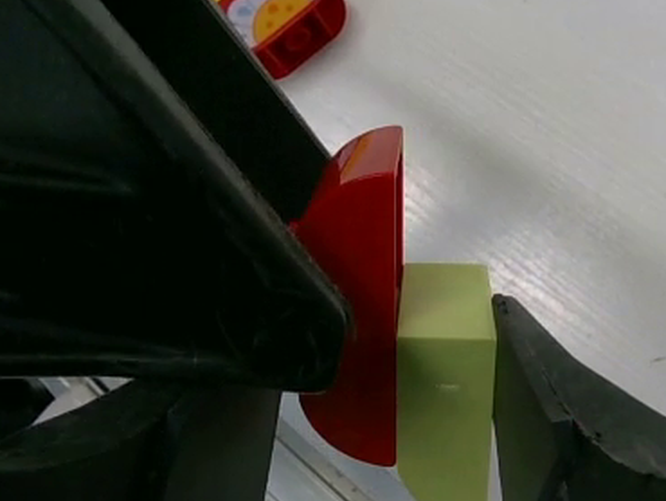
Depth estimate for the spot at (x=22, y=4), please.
8.3 cm.

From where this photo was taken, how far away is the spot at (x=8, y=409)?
37.1 cm.

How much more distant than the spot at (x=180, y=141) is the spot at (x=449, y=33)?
25.2 cm.

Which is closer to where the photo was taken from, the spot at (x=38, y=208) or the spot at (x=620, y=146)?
The spot at (x=38, y=208).

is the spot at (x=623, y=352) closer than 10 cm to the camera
No.

